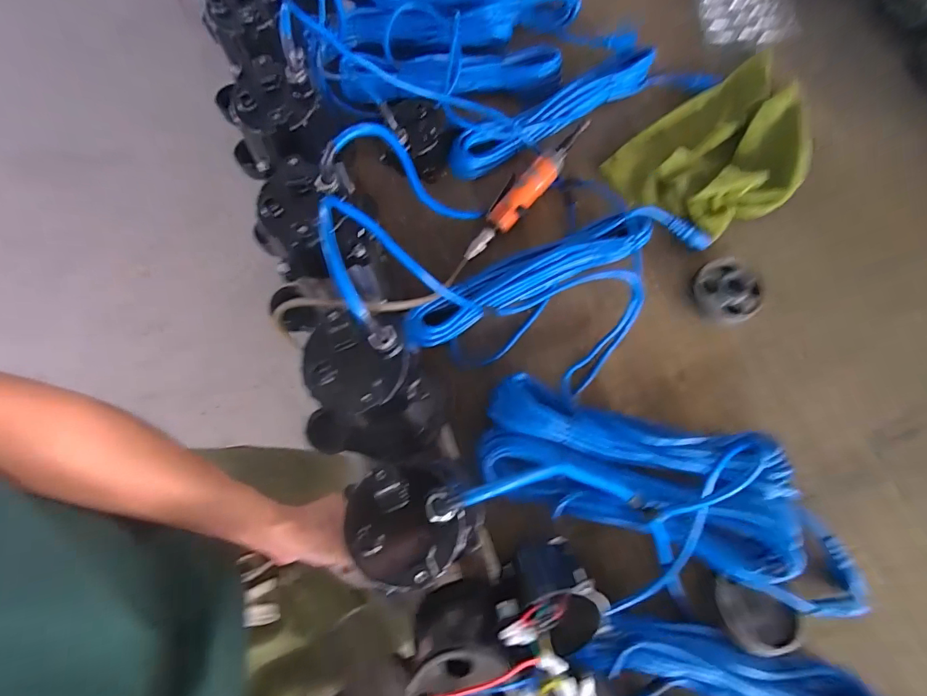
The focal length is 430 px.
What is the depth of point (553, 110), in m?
0.637
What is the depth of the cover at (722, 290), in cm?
58.1
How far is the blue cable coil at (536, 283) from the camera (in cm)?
57.3
